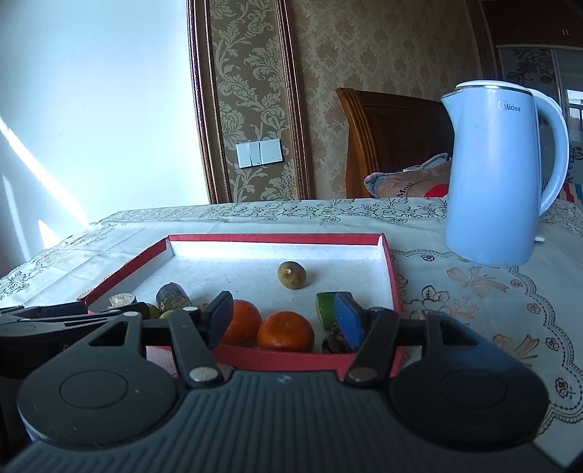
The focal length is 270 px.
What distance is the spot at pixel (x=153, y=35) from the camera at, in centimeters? 72.5 cm.
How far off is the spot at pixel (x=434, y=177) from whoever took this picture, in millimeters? 1050 mm.
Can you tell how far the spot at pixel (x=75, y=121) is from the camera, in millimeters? 714 mm.
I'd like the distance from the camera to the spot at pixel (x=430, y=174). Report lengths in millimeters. 1096 mm.
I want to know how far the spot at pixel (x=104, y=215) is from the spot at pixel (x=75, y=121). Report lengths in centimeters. 38.4 cm.
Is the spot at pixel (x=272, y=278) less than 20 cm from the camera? No.
